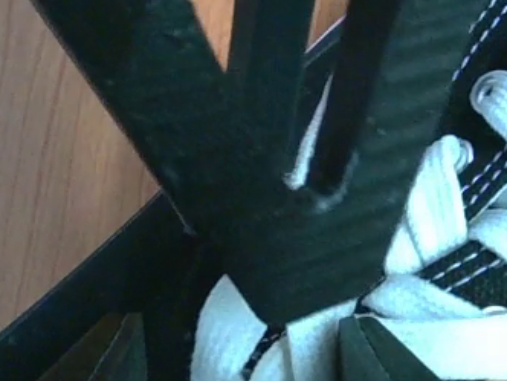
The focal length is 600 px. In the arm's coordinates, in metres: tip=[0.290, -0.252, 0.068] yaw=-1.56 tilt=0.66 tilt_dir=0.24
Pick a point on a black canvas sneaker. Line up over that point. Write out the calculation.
Black canvas sneaker: at (261, 341)
Going straight down, the gripper lands at: (241, 353)
Gap right in the image ≈ 0.003 m
Gap up in the image ≈ 0.002 m
Image right, in the arm's axes = (cos(yaw), sin(yaw)) = (cos(-1.56), sin(-1.56)) = (0.011, -1.000)
Image up, in the arm's axes = (-sin(yaw), cos(yaw)) = (1.000, 0.011)
Move = gap right × image right + gap up × image up = 0.003 × (0.011, -1.000) + 0.002 × (1.000, 0.011) = (0.002, -0.003) m
New position = tip + move = (0.290, -0.252) + (0.002, -0.003) = (0.292, -0.255) m
Length of the move = √(0.002² + (-0.003)²) = 0.004 m
Already lined up (within 0.02 m)? 0.004 < 0.02, so yes
